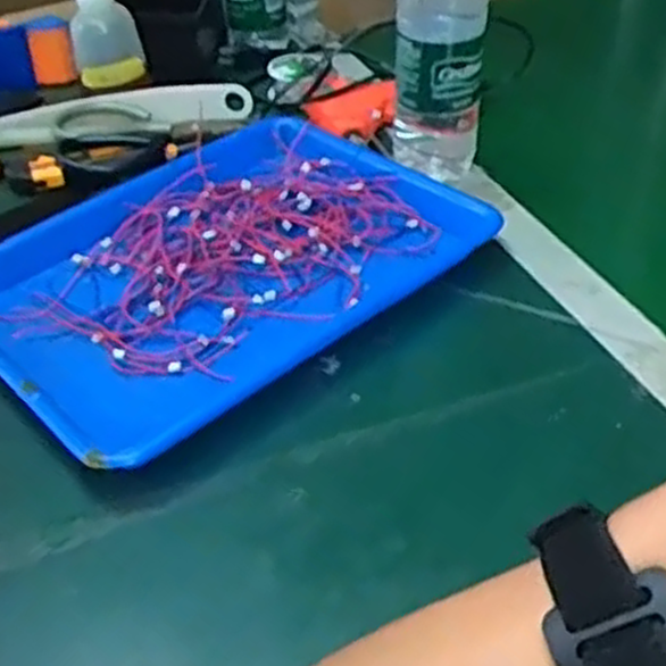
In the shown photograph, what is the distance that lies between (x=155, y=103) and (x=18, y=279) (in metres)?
0.22

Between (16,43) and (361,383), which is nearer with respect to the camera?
(361,383)

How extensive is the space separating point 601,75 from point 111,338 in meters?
0.80

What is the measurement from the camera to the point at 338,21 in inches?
49.31

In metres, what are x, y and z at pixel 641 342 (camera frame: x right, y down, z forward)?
(0.189, 0.006, 0.563)

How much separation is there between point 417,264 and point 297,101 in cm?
25.8

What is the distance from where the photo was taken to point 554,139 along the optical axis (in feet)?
3.82

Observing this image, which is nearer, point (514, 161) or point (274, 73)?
point (274, 73)

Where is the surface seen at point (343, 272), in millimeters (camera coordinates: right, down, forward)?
(7, -42, 625)

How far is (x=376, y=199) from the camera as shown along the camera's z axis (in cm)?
68.0

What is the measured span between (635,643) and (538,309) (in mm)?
385

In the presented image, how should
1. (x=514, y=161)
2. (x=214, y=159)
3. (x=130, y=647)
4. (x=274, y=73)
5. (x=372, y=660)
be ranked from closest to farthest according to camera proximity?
1. (x=372, y=660)
2. (x=130, y=647)
3. (x=214, y=159)
4. (x=274, y=73)
5. (x=514, y=161)

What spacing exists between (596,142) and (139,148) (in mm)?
650

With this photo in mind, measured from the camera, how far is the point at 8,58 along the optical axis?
0.88 m

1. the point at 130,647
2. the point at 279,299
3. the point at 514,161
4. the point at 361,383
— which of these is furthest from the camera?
the point at 514,161

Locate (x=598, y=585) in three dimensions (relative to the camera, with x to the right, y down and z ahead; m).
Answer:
(0.068, 0.064, 0.233)

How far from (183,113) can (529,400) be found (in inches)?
15.94

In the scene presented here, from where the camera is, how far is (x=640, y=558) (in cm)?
23.1

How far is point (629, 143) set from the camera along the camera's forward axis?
117.3 cm

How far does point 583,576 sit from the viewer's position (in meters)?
0.24

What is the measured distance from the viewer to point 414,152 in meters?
0.73

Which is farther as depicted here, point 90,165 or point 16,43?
point 16,43

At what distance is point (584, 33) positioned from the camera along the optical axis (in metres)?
1.12
